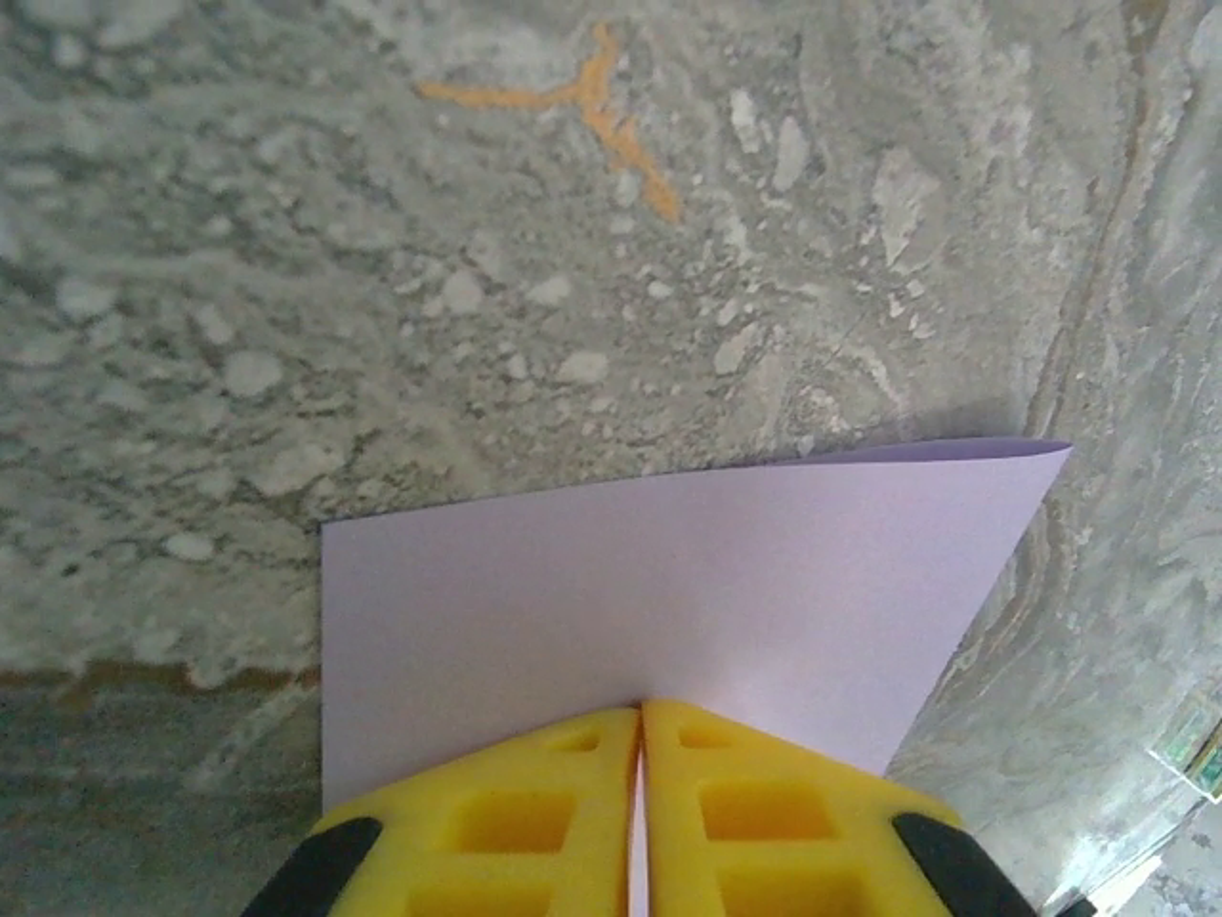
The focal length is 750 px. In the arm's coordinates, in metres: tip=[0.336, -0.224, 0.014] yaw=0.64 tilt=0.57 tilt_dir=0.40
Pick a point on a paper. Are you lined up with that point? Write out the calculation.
Paper: pixel (799, 600)
Spot straight below the gripper: (628, 738)
Error right in the picture ≈ 0.025 m
Error up in the picture ≈ 0.013 m
Picture right, in the arm's axes = (cos(yaw), sin(yaw)) = (cos(0.64), sin(0.64)) = (0.802, 0.597)
Picture up, in the arm's axes = (-sin(yaw), cos(yaw)) = (-0.597, 0.802)
Move = error right × picture right + error up × picture up = 0.025 × (0.802, 0.597) + 0.013 × (-0.597, 0.802) = (0.012, 0.025) m
Target = tip + move = (0.336, -0.224) + (0.012, 0.025) = (0.348, -0.199) m
Length of the move = √(0.012² + 0.025²) = 0.028 m
Lined up (within 0.02 m)? 0.028 ≥ 0.02, so no
